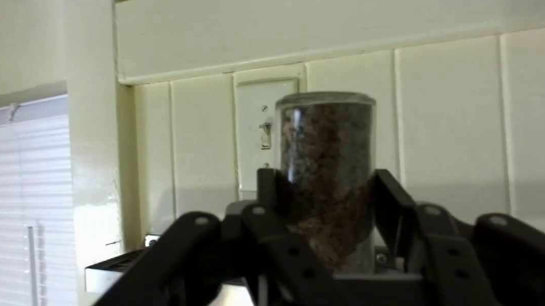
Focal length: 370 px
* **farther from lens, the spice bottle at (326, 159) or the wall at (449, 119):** the wall
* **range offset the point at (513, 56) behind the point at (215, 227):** 20 cm
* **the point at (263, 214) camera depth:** 12 cm
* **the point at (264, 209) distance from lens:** 13 cm
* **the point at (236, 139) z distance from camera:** 41 cm
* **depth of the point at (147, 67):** 43 cm
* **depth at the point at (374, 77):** 35 cm
